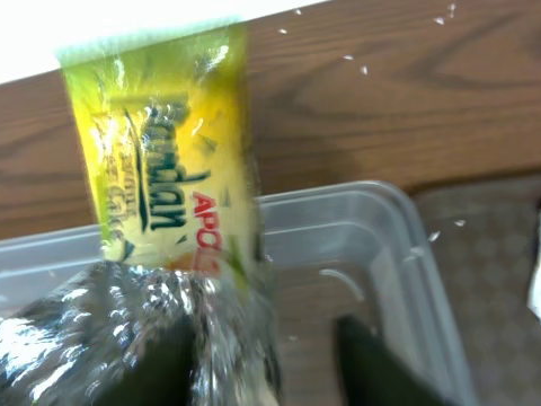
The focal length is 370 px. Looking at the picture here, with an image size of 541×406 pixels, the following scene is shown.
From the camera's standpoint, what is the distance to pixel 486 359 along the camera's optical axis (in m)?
0.21

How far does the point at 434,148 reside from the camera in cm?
26.7

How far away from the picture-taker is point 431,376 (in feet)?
0.44

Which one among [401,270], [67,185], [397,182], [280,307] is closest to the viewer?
[401,270]

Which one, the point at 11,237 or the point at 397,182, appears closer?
the point at 397,182

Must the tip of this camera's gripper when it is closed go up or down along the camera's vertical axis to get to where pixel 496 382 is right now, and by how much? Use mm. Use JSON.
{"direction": "down", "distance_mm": 67}

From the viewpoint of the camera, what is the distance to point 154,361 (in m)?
0.07

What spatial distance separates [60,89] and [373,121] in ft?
0.97

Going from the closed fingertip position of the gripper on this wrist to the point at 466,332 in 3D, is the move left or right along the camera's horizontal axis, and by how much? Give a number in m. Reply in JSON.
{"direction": "right", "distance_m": 0.117}

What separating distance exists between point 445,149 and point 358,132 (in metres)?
0.06

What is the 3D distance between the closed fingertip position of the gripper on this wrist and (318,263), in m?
0.15

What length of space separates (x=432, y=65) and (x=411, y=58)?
0.02 metres

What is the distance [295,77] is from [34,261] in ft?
0.77

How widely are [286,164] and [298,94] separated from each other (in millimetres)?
66

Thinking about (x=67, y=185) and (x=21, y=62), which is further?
(x=21, y=62)

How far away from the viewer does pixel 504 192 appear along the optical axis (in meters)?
0.24

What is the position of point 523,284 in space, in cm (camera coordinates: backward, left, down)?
(-22.0, -15.3, 4.9)

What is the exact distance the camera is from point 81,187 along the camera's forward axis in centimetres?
30.4

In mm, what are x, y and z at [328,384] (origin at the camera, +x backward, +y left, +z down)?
(-217, -35, 108)

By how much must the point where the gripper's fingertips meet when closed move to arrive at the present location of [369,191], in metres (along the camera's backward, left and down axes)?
(-0.064, -0.044, -0.039)

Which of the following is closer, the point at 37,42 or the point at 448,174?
the point at 448,174

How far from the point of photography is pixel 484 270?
0.744 ft

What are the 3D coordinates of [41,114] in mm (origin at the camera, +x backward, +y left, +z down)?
(-341, 217, -84)

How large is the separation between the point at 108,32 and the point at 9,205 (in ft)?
0.58

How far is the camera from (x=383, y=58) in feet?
1.00

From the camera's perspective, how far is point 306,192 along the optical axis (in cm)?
16.6

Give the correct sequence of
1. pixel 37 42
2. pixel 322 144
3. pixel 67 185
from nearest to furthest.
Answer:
pixel 322 144, pixel 67 185, pixel 37 42
